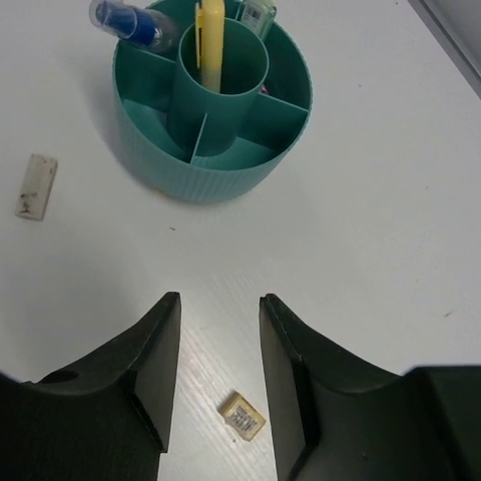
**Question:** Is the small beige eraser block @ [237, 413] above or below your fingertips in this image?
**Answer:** below

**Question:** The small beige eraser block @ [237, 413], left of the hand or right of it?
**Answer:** right

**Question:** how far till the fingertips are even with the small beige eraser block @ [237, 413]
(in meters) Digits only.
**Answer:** 0.026

